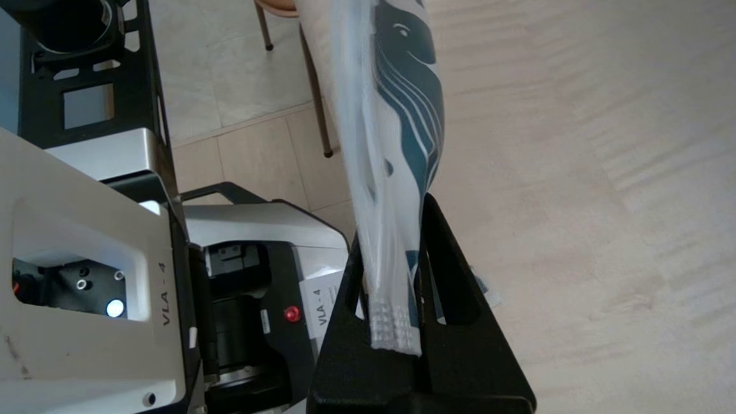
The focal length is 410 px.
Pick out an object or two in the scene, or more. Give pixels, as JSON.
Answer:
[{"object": "printed bag", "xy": [394, 113]}]

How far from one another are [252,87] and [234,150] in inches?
8.20

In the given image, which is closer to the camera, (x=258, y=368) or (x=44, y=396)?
(x=44, y=396)

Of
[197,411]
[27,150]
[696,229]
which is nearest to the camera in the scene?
[696,229]

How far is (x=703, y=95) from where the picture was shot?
0.786 ft

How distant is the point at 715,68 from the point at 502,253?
0.574 feet

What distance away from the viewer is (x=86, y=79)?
18.69 inches

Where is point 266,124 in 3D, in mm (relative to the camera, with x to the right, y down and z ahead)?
(-289, -235, 1159)

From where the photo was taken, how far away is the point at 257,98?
1.190 meters

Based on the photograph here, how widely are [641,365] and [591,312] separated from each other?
1.23 inches

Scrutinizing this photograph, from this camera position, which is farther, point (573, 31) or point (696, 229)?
point (573, 31)

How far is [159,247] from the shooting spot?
39.5 cm

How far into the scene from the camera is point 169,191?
444 mm

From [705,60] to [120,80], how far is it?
54.2 centimetres

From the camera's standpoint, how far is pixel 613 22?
0.852 feet

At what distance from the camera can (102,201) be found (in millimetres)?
318

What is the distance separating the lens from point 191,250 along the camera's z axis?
19.01 inches

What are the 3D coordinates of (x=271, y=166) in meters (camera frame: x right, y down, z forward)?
(-0.261, -0.111, 1.112)
